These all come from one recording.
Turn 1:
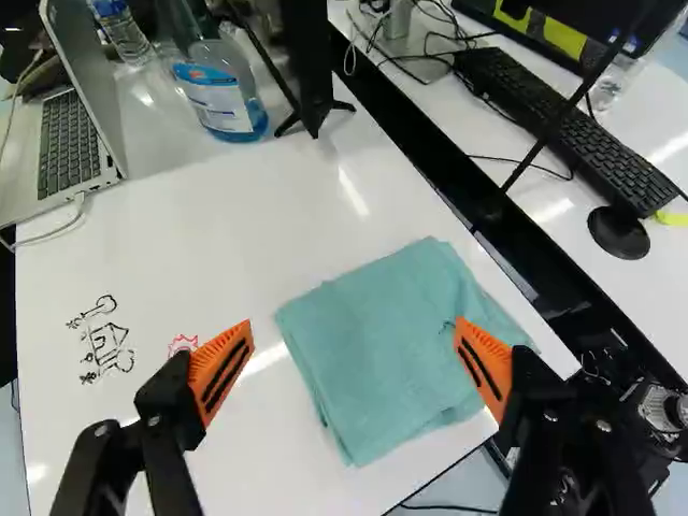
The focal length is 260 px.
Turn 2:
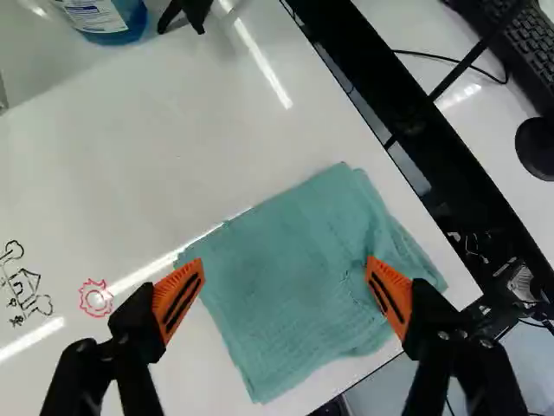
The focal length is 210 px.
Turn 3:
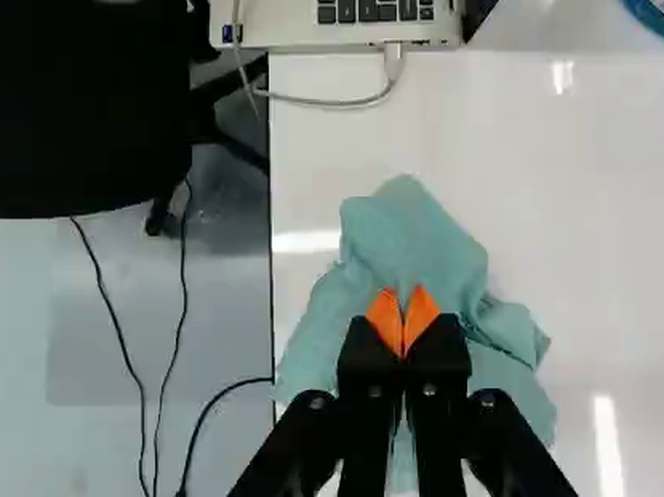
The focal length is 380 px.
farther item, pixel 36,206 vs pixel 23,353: Pixel 23,353
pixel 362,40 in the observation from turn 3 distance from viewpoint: 325 mm
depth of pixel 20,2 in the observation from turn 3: 629 mm
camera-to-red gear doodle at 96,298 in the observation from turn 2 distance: 244 mm
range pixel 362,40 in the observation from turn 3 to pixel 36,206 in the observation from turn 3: 639 mm
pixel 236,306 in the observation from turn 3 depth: 1149 mm
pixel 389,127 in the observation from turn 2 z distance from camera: 296 mm
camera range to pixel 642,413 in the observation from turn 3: 262 mm
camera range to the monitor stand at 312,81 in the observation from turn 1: 336 mm
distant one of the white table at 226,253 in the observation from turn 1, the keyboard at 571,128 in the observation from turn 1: The keyboard
